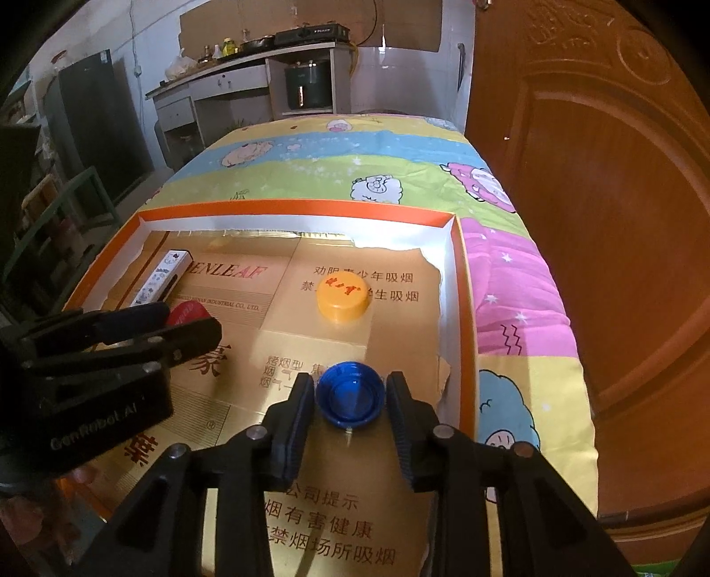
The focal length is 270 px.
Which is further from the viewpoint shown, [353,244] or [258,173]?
[258,173]

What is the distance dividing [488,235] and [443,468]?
20.0 centimetres

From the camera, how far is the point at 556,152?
29.3 centimetres

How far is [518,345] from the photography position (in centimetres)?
14.4

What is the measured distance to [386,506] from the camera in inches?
3.66

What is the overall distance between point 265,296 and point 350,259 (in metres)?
0.062

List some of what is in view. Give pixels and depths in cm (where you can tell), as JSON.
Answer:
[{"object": "orange cap", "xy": [345, 294], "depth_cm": 15.2}, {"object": "brown wooden door", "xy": [600, 221]}, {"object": "blue bottle cap", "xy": [349, 393], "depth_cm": 11.6}]

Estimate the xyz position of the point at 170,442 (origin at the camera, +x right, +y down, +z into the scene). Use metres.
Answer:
(-0.096, 0.070, 0.107)

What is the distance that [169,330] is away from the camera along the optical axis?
0.106m

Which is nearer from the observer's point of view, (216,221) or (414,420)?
(414,420)

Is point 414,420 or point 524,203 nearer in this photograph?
point 414,420

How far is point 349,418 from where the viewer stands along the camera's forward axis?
11.1cm

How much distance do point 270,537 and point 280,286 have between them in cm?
14.5

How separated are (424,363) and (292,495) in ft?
0.299

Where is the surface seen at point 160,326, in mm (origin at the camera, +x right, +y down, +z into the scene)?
(-127, 11, 148)

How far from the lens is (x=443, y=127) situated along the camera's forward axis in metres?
0.406

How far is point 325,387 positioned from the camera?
0.380 ft

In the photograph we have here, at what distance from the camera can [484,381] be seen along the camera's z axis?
13.3cm
